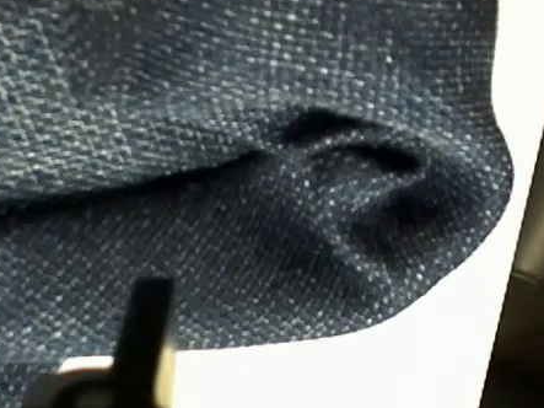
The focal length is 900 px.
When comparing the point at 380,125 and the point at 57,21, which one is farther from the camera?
the point at 380,125

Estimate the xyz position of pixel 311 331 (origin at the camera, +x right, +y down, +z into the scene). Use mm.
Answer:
(12, 40, 282)

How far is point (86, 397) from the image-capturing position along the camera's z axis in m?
0.114

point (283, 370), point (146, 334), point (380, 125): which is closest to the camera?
point (146, 334)

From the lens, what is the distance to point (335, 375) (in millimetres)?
416

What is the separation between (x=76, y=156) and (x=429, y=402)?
0.922 ft

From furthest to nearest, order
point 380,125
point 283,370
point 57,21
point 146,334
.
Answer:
point 283,370 > point 380,125 > point 57,21 > point 146,334

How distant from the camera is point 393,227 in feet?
0.927

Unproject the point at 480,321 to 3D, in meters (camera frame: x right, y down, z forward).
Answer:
(0.100, 0.056, 0.434)

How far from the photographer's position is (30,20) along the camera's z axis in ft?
0.718

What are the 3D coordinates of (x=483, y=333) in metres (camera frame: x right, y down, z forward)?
(0.103, 0.064, 0.445)

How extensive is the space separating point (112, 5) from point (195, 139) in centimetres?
5.7

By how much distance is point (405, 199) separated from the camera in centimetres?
28.5

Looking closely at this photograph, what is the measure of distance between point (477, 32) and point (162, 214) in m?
0.104

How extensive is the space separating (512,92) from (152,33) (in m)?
0.153

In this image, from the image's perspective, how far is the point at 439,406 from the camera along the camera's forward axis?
480 mm

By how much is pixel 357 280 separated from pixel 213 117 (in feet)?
0.230

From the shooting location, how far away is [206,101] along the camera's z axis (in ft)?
0.822

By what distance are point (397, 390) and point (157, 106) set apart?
25.1cm

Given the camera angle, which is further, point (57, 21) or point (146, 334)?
point (57, 21)

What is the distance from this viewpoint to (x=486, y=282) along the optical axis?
0.415 m

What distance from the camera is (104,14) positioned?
22.3 centimetres
